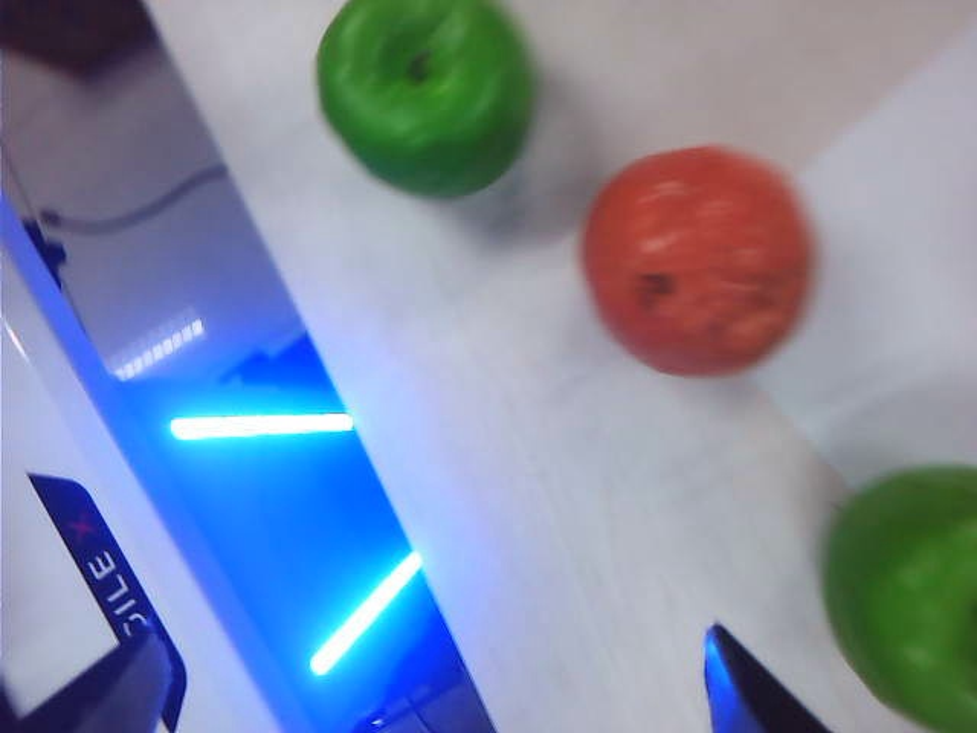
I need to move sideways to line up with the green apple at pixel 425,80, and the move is 0.020 m left.
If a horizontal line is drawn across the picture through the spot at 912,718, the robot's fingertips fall above it.
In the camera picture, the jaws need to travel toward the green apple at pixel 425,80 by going up.
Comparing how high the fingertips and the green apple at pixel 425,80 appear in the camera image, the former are lower.
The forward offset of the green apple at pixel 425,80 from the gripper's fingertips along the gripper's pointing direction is 0.191 m.
